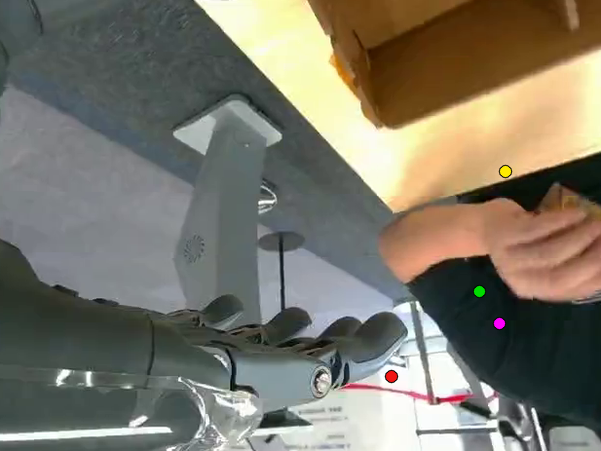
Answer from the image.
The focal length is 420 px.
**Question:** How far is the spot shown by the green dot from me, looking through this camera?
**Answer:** 71.3 centimeters

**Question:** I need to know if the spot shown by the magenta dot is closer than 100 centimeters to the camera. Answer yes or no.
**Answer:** yes

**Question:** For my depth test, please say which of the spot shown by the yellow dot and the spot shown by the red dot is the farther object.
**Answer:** the spot shown by the red dot

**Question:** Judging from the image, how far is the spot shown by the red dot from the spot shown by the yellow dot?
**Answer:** 614.2 centimeters

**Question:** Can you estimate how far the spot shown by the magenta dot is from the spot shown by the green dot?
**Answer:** 6.6 centimeters

